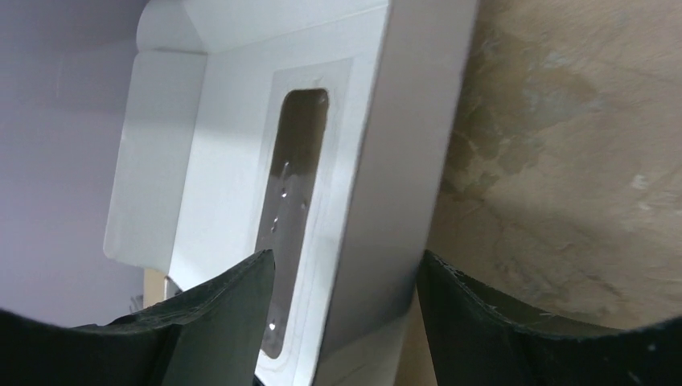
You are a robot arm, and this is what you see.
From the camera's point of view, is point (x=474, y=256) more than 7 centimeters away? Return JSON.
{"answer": true}
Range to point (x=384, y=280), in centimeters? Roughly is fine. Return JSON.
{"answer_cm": 13}
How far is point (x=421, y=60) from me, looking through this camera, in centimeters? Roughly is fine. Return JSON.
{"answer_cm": 12}
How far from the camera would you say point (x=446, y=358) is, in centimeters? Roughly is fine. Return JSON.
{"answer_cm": 10}
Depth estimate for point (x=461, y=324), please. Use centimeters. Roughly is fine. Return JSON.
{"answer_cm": 9}
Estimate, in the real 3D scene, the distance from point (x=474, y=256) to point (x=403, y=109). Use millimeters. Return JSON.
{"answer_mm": 83}
